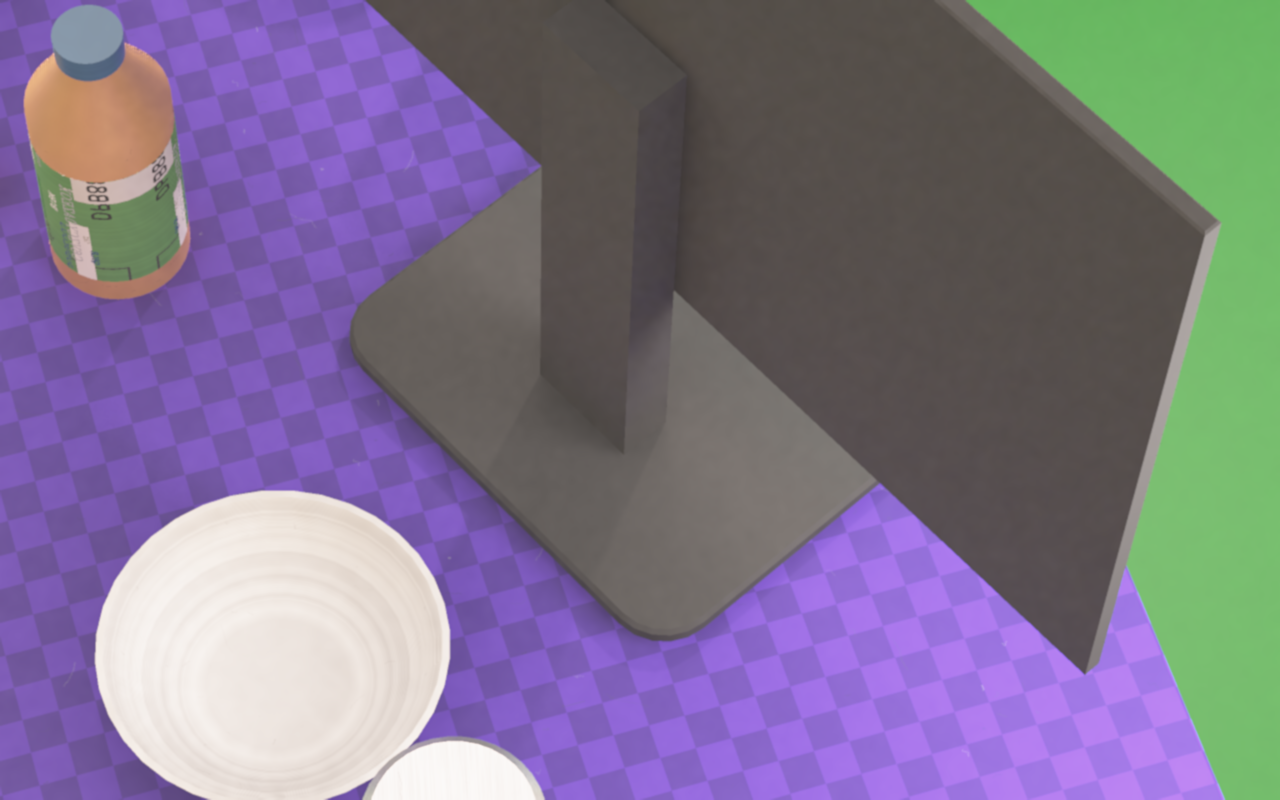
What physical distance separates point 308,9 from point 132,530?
28.5 centimetres

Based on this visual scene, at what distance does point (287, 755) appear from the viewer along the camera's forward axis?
1713mm

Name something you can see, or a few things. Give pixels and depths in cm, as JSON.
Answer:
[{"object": "bowl", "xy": [272, 648], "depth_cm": 173.7}, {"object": "bottle", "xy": [107, 159], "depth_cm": 172.9}]

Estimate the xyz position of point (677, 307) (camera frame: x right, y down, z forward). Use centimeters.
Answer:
(1.7, -4.1, 182.0)

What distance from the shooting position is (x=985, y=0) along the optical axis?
2990 mm

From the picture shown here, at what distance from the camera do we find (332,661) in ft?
5.693

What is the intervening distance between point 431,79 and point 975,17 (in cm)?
56.2

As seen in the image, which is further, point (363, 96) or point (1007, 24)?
point (1007, 24)

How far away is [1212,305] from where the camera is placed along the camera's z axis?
2865 mm

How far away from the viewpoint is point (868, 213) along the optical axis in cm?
151.1

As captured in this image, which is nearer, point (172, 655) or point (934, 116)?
point (934, 116)

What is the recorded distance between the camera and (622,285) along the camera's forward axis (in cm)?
166.5

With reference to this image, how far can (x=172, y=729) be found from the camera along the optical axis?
1.709 meters

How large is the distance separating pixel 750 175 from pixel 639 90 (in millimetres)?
56

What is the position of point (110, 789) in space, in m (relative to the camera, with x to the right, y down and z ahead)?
(-0.222, 0.164, 1.707)

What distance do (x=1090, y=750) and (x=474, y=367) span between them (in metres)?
0.320

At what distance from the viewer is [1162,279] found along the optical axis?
1368 mm

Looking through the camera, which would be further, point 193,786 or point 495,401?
point 495,401
